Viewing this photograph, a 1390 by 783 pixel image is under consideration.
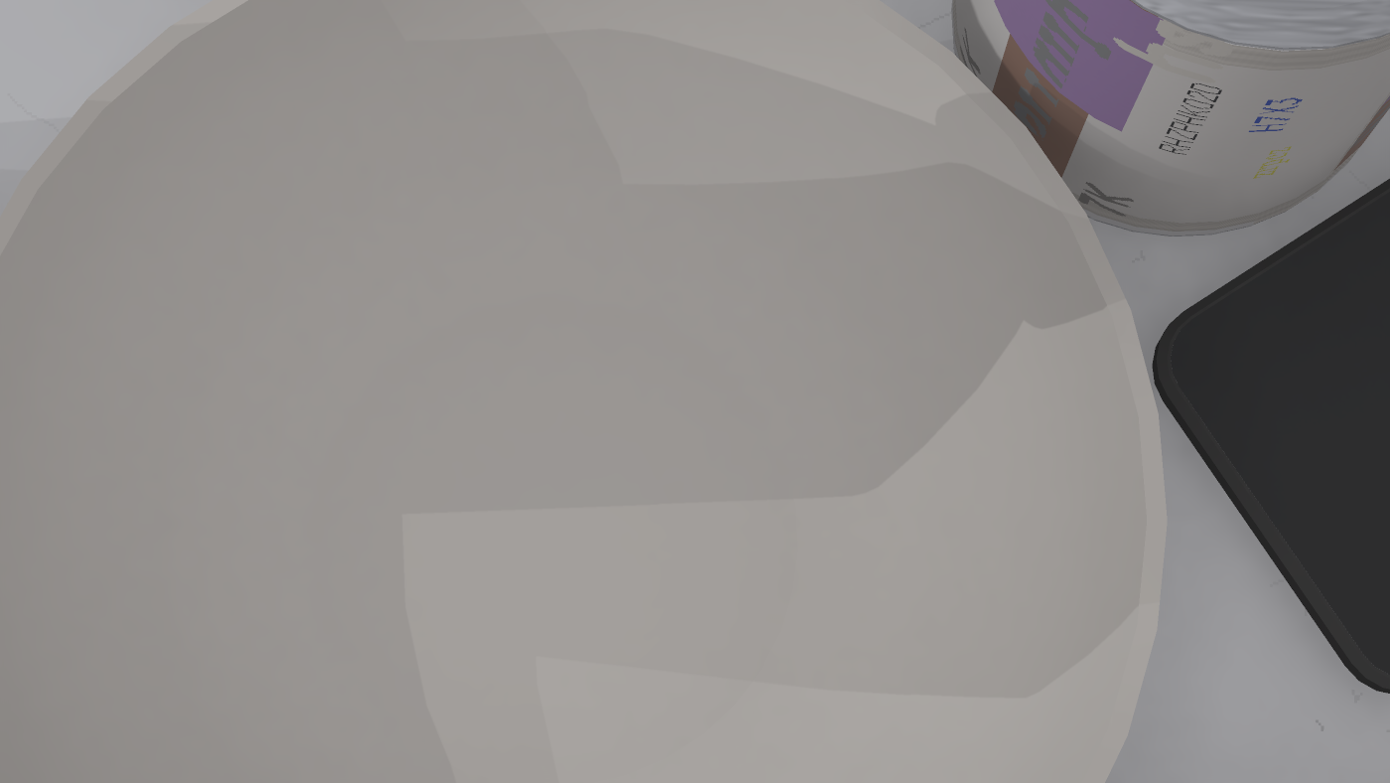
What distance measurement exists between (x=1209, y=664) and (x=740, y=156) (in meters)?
0.111

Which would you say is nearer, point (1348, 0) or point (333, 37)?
point (1348, 0)

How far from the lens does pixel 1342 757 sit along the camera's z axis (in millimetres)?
496

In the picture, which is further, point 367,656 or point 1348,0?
point 367,656

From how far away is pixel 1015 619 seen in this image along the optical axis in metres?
0.479

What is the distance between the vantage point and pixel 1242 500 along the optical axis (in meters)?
0.497

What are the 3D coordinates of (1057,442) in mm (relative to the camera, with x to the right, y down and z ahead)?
(56, 8, 478)

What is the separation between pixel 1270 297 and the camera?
1.647ft

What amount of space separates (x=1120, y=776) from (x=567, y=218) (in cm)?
12.7

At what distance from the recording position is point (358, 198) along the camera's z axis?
1.647ft

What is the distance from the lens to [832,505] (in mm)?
500

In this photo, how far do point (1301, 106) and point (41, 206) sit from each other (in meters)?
0.188

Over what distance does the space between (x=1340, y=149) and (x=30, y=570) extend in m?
0.211

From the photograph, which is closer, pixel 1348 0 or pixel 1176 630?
pixel 1348 0

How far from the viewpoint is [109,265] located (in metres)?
0.485

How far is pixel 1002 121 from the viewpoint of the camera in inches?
18.56

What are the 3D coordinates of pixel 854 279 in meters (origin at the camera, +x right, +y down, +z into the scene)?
(0.026, -0.018, 0.499)

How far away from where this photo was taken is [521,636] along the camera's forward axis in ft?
1.629

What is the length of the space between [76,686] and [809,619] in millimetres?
115

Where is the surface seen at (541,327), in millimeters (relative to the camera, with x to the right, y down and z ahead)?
(-25, -10, 506)

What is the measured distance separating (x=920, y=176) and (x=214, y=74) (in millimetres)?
111
